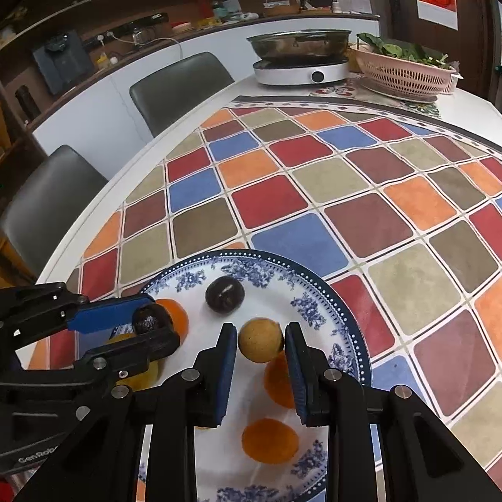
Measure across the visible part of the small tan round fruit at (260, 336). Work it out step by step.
Actual size: about 2.4 cm
Endpoints: (260, 317), (260, 363)
Size in pixels = 363 - 317 = 46 px
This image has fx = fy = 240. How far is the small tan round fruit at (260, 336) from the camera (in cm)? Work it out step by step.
Depth = focal length * actual size / size in pixels = 240 * 2.4 / 46 = 12.5 cm
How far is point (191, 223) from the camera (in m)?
0.26
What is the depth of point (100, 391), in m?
0.07
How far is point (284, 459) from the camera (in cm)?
10.7
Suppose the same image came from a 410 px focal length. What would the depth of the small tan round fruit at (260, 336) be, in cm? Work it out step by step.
Depth = focal length * actual size / size in pixels = 410 * 2.4 / 46 = 21.4 cm
